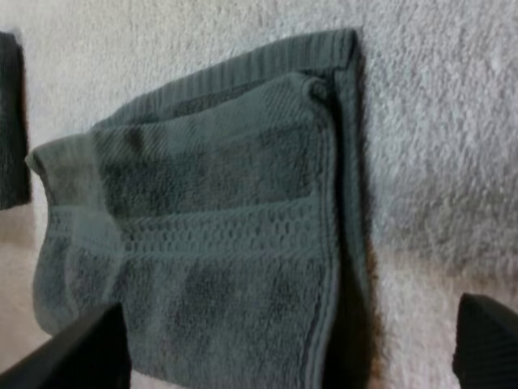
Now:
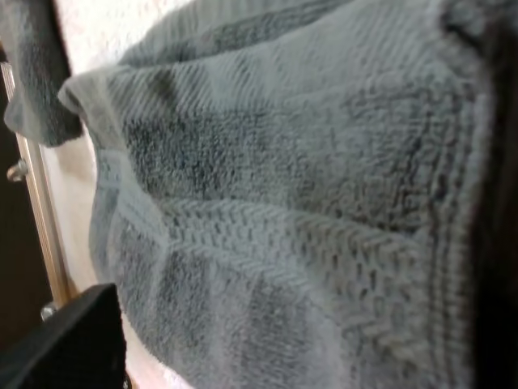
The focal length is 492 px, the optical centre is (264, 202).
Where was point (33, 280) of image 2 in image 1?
out of view
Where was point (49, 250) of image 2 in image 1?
out of view
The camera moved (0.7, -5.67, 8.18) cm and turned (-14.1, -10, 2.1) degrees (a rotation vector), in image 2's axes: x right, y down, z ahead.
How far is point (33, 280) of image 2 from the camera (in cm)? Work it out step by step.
In image 1: out of view, so can't triangulate
Depth by eye ≈ 74.0 cm
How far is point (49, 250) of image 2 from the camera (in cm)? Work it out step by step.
In image 1: out of view, so can't triangulate
Depth by eye ≈ 63.8 cm
